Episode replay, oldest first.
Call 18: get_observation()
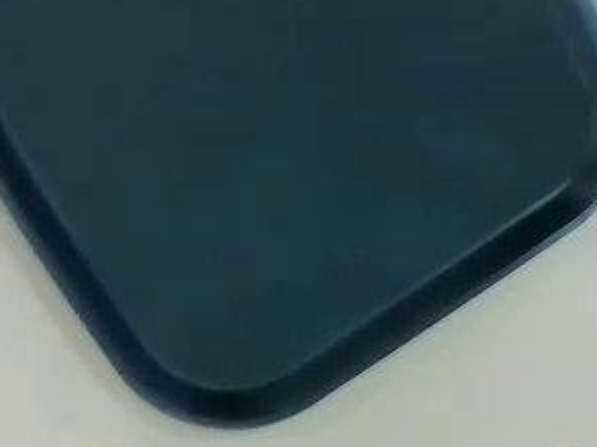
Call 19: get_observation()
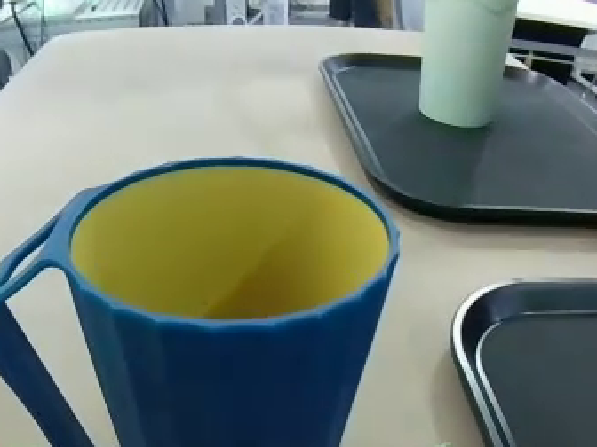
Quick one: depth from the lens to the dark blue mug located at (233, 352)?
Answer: 119 mm
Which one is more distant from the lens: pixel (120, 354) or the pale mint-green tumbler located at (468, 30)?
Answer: The pale mint-green tumbler located at (468, 30)
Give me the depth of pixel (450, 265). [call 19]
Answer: 358 mm
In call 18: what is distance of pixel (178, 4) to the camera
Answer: 295 mm
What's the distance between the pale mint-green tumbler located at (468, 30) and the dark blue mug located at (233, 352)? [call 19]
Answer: 445 mm
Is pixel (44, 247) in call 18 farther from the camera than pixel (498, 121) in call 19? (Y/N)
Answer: N
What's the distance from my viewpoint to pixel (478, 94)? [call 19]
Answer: 527 mm
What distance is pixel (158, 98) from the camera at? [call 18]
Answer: 297 mm
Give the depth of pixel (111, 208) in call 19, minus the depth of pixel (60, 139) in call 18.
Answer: -126 mm
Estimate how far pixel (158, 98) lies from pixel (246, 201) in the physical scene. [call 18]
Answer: 56 mm
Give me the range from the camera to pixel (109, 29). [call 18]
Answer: 290 mm
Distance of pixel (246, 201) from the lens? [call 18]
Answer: 311 mm
